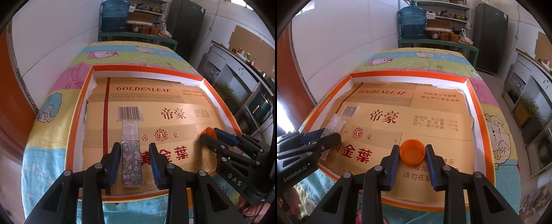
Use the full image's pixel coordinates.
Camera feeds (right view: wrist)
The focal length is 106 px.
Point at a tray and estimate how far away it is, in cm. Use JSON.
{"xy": [481, 120], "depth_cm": 12.8}
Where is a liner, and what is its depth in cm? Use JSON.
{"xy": [432, 120], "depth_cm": 15.6}
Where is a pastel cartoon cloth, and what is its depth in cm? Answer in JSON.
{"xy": [500, 138], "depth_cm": 13.6}
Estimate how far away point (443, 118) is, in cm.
15.9
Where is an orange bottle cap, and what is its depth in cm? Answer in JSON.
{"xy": [412, 152], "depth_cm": 11.8}
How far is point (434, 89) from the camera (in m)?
0.21
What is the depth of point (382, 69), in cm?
30.5
